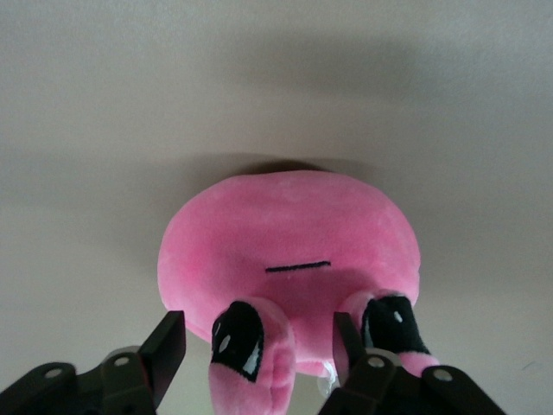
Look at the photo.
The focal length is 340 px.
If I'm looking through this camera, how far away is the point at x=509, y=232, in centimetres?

33 cm.

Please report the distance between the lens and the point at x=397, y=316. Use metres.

0.15 m.

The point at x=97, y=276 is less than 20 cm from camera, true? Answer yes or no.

No.

